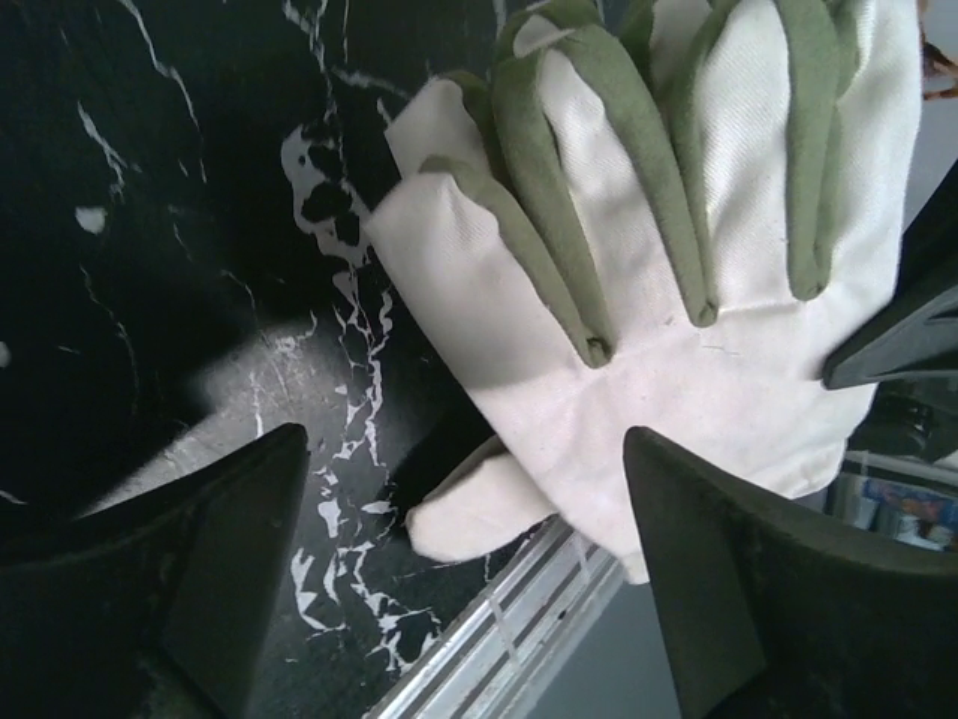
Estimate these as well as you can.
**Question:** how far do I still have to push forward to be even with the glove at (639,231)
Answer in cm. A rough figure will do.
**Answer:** about 4 cm

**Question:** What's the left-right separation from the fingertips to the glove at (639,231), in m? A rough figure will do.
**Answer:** right by 0.04 m

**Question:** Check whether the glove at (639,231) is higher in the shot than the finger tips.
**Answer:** yes

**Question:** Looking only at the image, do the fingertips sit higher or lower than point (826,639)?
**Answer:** higher

